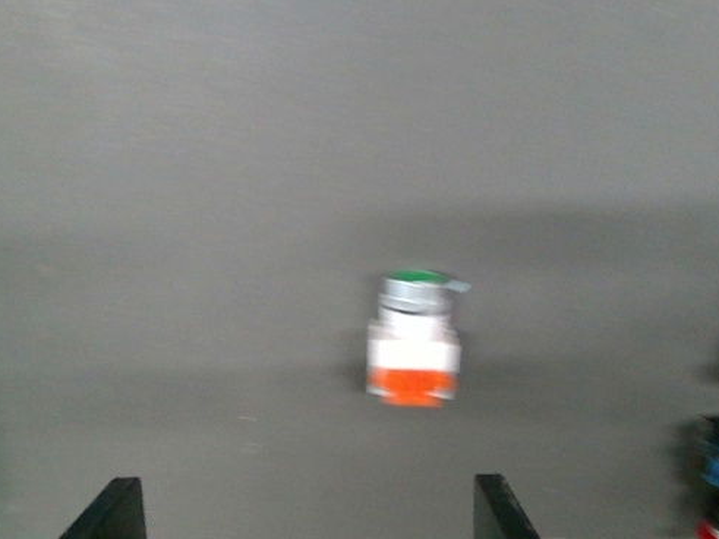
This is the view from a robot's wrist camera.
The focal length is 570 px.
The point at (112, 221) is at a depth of 29 centimetres.
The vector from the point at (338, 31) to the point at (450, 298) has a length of 14 centimetres.
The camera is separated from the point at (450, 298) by 29 centimetres.
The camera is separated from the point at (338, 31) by 26 centimetres.
